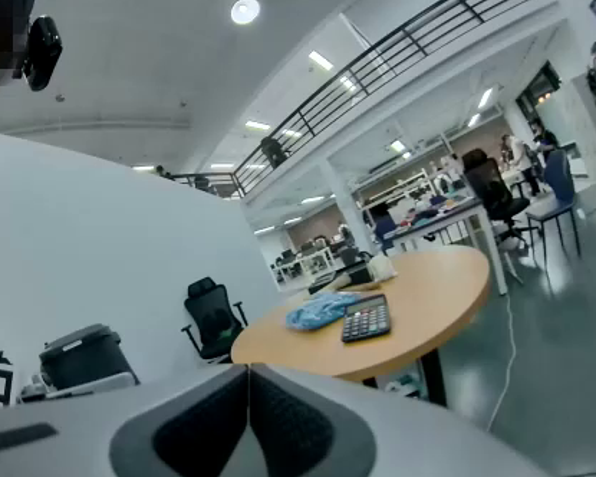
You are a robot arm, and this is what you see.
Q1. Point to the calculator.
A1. column 365, row 318

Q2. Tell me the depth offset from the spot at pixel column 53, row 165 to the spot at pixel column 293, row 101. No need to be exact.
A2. Relative to the spot at pixel column 53, row 165, the spot at pixel column 293, row 101 is further back by 18 ft.

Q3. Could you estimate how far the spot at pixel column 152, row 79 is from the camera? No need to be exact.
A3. The spot at pixel column 152, row 79 lies at roughly 13 ft from the camera.

